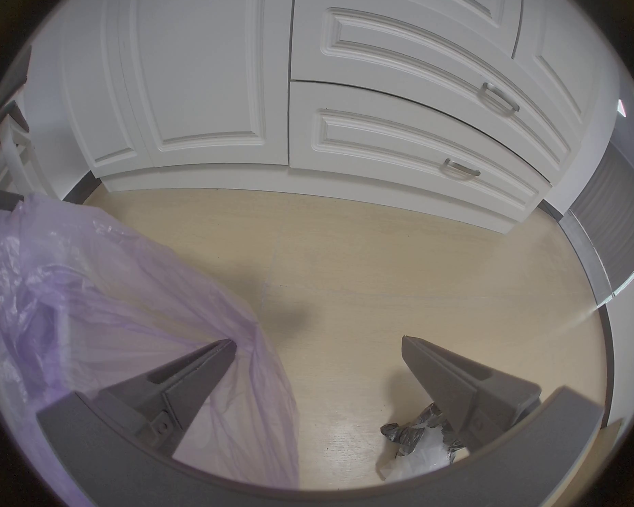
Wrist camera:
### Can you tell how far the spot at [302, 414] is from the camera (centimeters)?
Approx. 19 centimeters

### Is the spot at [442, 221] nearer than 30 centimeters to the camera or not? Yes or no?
No

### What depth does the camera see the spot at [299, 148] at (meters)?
Approx. 0.34 meters

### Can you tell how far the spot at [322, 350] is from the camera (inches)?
Approx. 10 inches

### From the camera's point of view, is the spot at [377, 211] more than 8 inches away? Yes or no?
Yes

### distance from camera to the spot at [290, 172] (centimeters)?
Approx. 40 centimeters

